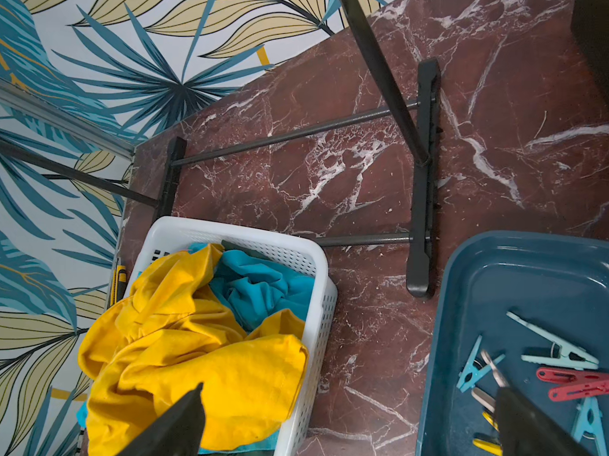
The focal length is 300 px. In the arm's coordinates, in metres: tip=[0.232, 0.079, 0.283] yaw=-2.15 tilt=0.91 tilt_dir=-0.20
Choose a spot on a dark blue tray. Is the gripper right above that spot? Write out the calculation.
Dark blue tray: pixel (450, 340)
Spot straight below the gripper: (457, 370)
Offset right in the image ≈ -0.003 m
Offset up in the image ≈ 0.028 m
Image right, in the arm's axes = (cos(yaw), sin(yaw)) = (cos(-2.15), sin(-2.15)) = (-0.547, -0.837)
Image up, in the arm's axes = (-sin(yaw), cos(yaw)) = (0.837, -0.547)
Move = offset right × image right + offset up × image up = -0.003 × (-0.547, -0.837) + 0.028 × (0.837, -0.547) = (0.025, -0.013) m
Target = tip + move = (0.232, 0.079) + (0.025, -0.013) = (0.257, 0.066) m
Distance to move = √(0.025² + (-0.013)²) = 0.028 m
Lined up (within 0.02 m)? 0.028 ≥ 0.02, so no
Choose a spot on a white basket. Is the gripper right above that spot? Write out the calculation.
White basket: pixel (321, 295)
Spot straight below the gripper: (457, 370)
Offset right in the image ≈ -0.114 m
Offset up in the image ≈ 0.068 m
Image right, in the arm's axes = (cos(yaw), sin(yaw)) = (cos(-2.15), sin(-2.15)) = (-0.547, -0.837)
Image up, in the arm's axes = (-sin(yaw), cos(yaw)) = (0.837, -0.547)
Move = offset right × image right + offset up × image up = -0.114 × (-0.547, -0.837) + 0.068 × (0.837, -0.547) = (0.119, 0.058) m
Target = tip + move = (0.232, 0.079) + (0.119, 0.058) = (0.351, 0.137) m
Distance to move = √(0.119² + 0.058²) = 0.132 m
Lined up (within 0.02 m)? 0.132 ≥ 0.02, so no
